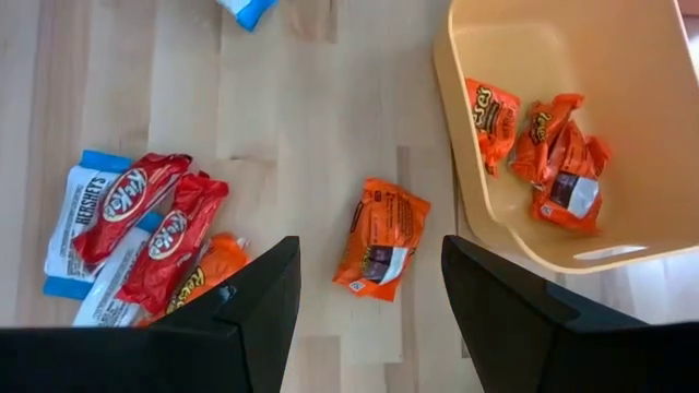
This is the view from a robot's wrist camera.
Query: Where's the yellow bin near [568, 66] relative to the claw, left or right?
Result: right
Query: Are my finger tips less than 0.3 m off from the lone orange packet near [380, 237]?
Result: yep
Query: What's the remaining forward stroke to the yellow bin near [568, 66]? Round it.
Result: 0.21 m
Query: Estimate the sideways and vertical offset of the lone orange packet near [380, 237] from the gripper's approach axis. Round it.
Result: right: 0.01 m, down: 0.05 m
